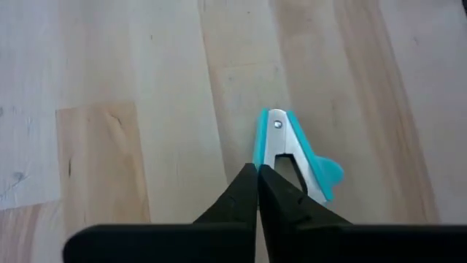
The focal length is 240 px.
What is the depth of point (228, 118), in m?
0.168
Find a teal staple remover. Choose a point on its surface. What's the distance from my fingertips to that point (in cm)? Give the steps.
Where the fingertips would meet: at (257, 175), depth ~ 11.0 cm
Teal staple remover: at (281, 138), depth ~ 14.2 cm
Ahead = object depth - fingertip depth = 14.2 - 11.0 = 3.2 cm
Right of the fingertips ~ 1.7 cm
Down from the fingertips ~ -1.6 cm
Straight-line distance = sqrt(ahead**2 + right**2 + down**2) = sqrt(3.2**2 + 1.7**2 + (-1.6)**2) = 4.0 cm
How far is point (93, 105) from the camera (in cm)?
15.7
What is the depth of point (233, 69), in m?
0.176
